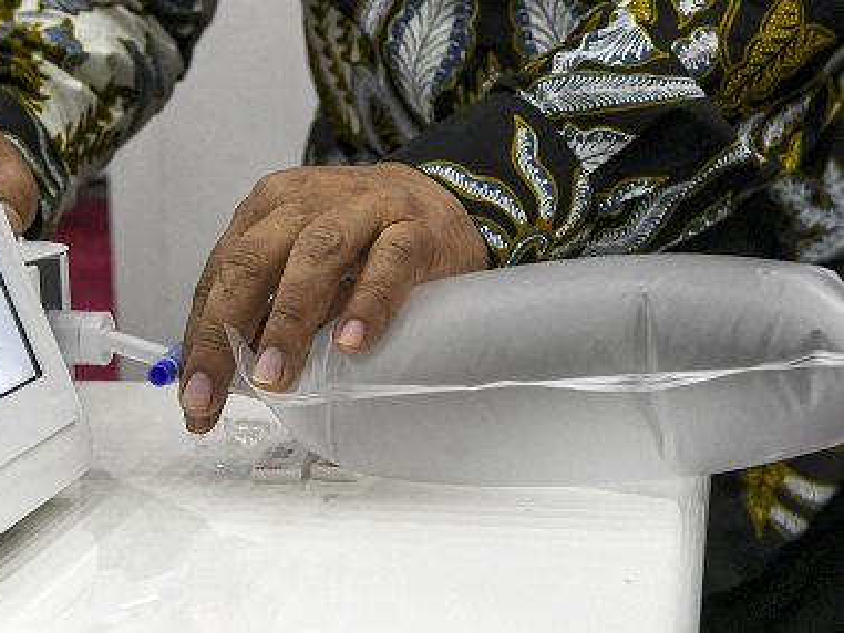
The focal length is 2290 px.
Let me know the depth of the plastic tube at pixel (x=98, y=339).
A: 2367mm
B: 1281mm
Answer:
B
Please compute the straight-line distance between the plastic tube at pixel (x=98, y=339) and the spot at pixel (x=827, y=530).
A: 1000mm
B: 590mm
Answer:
B
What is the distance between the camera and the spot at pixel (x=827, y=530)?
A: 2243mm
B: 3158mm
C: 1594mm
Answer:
C
